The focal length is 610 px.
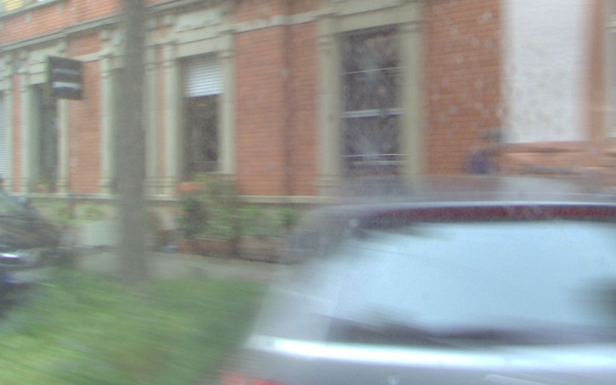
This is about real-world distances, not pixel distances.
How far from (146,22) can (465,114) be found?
14.9ft

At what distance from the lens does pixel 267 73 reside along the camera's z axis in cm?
978

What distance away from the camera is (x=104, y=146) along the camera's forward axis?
12380mm

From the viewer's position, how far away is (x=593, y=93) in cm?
701

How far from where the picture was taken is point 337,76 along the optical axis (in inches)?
360

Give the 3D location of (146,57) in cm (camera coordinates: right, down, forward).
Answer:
(-131, -107, 498)

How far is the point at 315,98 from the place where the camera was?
937 cm

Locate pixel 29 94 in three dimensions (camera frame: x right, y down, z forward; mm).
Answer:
(-6451, -2217, 14346)

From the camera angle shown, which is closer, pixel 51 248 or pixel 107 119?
pixel 51 248

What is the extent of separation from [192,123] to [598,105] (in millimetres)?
7077

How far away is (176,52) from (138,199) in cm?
664

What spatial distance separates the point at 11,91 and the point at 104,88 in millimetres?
3837

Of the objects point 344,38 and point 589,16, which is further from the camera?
point 344,38

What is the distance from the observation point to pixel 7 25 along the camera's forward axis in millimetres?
14961

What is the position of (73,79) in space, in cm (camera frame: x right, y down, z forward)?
(-471, -221, 1239)

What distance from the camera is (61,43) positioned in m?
13.4

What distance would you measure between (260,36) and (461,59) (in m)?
3.48

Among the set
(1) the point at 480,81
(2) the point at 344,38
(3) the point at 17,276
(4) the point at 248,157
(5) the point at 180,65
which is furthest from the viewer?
(5) the point at 180,65

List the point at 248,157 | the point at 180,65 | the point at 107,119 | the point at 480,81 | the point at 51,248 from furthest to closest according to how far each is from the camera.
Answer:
the point at 107,119, the point at 180,65, the point at 248,157, the point at 480,81, the point at 51,248

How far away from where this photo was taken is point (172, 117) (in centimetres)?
1115

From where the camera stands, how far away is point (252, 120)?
10.0 metres

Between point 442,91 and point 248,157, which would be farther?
point 248,157

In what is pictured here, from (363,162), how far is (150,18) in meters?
4.71
